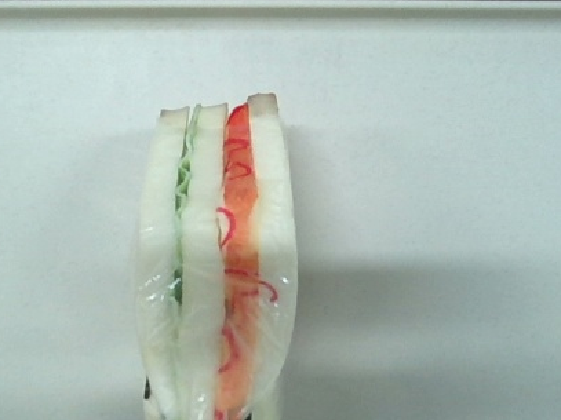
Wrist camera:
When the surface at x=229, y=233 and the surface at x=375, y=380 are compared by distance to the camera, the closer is the surface at x=229, y=233.
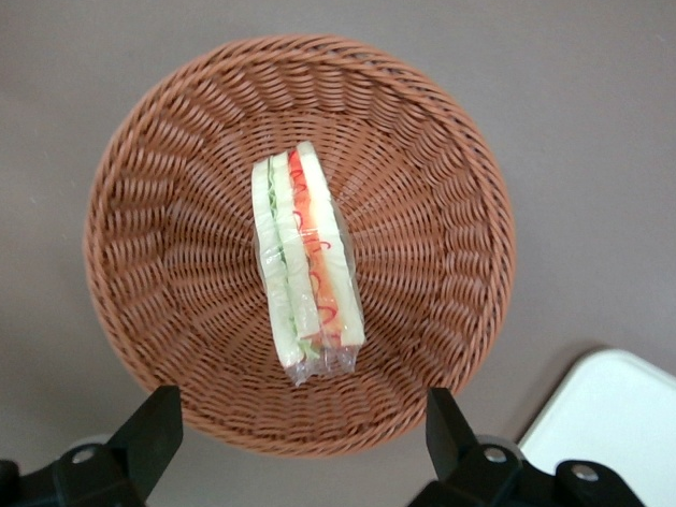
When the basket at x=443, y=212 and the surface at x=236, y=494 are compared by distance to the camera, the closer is the basket at x=443, y=212.
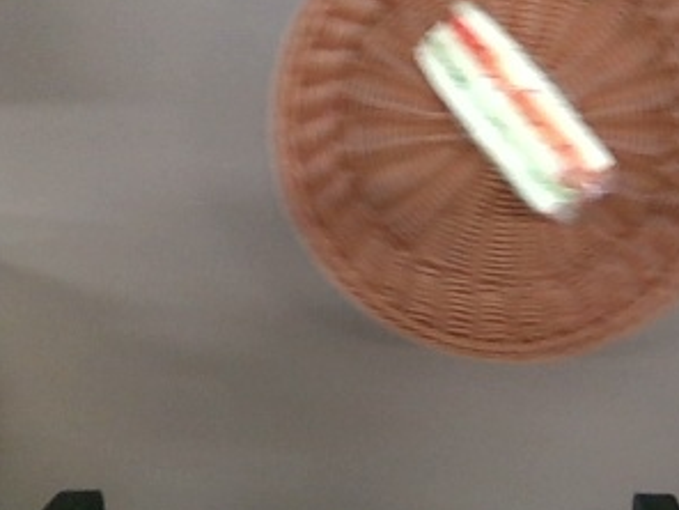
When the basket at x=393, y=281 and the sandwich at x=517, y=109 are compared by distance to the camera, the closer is the sandwich.
